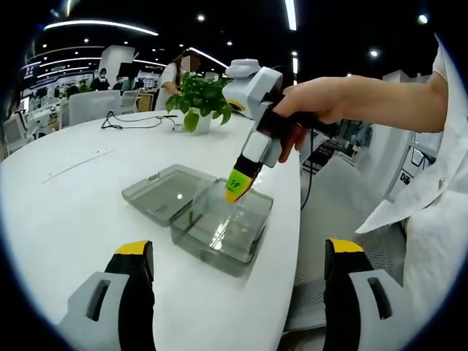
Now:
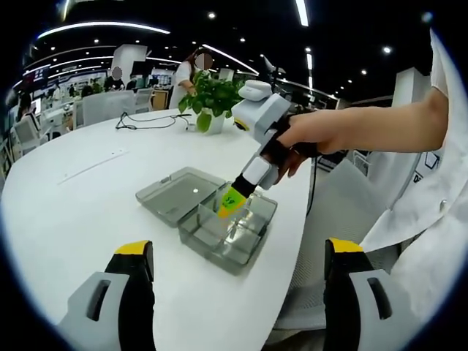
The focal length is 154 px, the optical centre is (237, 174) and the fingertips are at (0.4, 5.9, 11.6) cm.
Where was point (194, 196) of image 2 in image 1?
[185, 193]
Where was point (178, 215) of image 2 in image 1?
[169, 213]
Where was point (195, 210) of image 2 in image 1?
[187, 208]
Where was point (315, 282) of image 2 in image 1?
[314, 280]
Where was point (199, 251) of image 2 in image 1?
[194, 251]
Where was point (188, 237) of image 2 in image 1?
[181, 236]
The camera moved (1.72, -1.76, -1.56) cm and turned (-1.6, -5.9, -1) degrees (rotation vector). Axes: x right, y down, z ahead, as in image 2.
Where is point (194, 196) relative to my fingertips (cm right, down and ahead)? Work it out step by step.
In image 1: (185, 193)
Lens distortion: small
Corrected for the turn = (185, 193) rotated by (1.6, 5.9, 1) degrees = (202, 187)
Parallax in y = 187 - 196 = -9 px, too small to triangulate
Depth by eye ≈ 29.7 cm
Right of the camera ≈ -8.5 cm
Down from the camera ≈ 4.3 cm
Offset = (right, down, depth) - fingertips = (-8.5, 4.3, 29.7) - (0.4, 5.9, 11.6) = (-8.9, -1.6, 18.1) cm
Would the fingertips close on that exact spot? no
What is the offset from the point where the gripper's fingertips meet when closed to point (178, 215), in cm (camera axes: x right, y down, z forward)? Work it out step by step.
In image 1: (169, 213)
Lens distortion: small
Corrected for the turn = (169, 213) rotated by (1.6, 5.9, 1) degrees = (187, 206)
Parallax in x = 187 - 178 = 9 px, too small to triangulate
Depth by eye ≈ 23.9 cm
Right of the camera ≈ -9.9 cm
Down from the camera ≈ 6.8 cm
Offset = (right, down, depth) - fingertips = (-9.9, 6.8, 23.9) - (0.4, 5.9, 11.6) = (-10.3, 0.9, 12.3) cm
Would the fingertips close on that exact spot? no
